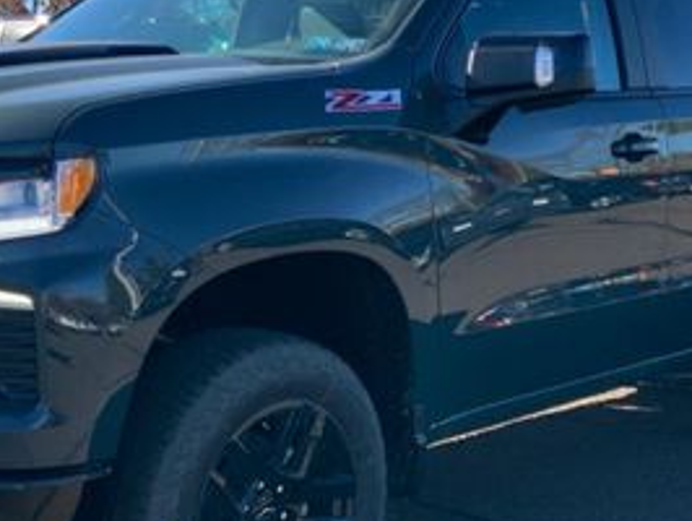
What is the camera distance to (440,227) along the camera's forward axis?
12.2ft

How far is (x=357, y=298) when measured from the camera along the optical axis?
375cm

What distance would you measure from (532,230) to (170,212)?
4.48 feet

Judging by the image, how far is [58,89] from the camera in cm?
316

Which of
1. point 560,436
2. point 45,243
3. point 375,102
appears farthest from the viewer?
point 560,436

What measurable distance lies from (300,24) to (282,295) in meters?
0.90

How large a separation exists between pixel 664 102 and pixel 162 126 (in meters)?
2.19

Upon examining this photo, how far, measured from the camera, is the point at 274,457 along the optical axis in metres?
3.44

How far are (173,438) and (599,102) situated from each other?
196 centimetres

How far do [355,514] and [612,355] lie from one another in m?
1.35

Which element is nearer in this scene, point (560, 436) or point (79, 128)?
point (79, 128)

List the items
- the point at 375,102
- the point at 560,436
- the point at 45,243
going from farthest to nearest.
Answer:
1. the point at 560,436
2. the point at 375,102
3. the point at 45,243

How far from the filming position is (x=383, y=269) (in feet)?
11.8

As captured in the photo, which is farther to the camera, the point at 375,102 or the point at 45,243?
the point at 375,102

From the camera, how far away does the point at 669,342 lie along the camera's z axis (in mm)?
4870

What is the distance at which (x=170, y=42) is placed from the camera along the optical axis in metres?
4.20

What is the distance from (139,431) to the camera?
3.13 metres

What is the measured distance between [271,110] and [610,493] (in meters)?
2.52

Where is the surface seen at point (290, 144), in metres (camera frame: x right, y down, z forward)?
(-0.14, -0.28, 3.36)

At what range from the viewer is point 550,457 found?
18.6 ft

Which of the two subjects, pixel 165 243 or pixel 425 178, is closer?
pixel 165 243

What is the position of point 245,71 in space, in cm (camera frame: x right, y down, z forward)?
(-25, -47, 346)

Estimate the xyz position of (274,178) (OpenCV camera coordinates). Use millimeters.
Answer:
(-172, -195, 3283)
